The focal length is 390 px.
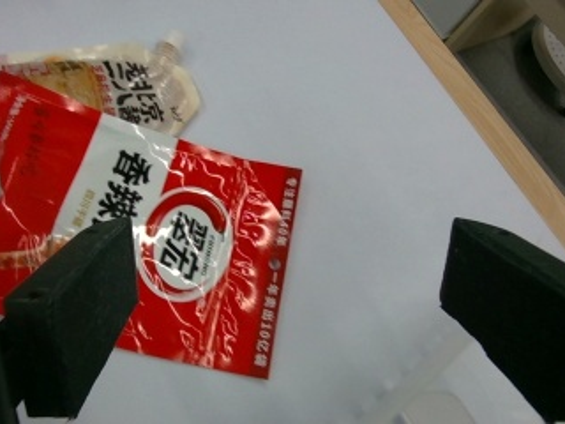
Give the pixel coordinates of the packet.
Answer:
(149, 239)

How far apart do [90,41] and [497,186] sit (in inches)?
16.13

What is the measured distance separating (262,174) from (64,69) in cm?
16.6

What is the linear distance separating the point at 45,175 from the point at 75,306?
206mm

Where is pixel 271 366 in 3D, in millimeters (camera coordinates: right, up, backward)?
(-8, -104, -258)

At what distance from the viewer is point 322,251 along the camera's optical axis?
0.31 meters

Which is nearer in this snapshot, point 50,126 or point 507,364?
point 507,364

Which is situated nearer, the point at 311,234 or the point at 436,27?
the point at 311,234

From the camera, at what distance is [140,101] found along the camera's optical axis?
29.2 centimetres

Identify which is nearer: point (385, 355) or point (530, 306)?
point (530, 306)

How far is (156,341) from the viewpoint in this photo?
0.24m

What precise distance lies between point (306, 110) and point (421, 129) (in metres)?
0.13

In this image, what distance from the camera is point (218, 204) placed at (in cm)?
28.8

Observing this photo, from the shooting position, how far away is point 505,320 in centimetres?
8.0

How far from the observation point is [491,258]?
0.08 m

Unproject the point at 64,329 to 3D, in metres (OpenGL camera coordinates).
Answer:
(-0.037, -0.020, -0.062)

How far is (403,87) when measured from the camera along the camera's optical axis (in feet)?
1.38

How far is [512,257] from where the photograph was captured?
0.261 ft
